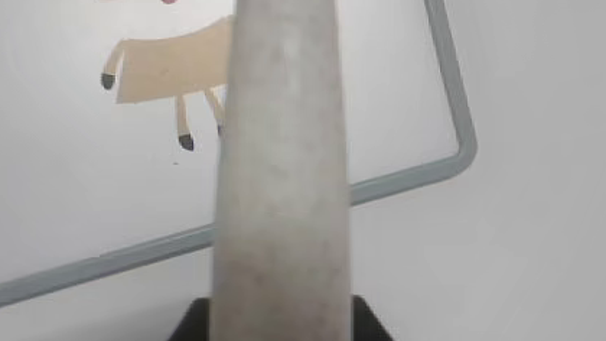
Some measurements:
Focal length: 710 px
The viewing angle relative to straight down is 7°.
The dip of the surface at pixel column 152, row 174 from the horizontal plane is 1°.
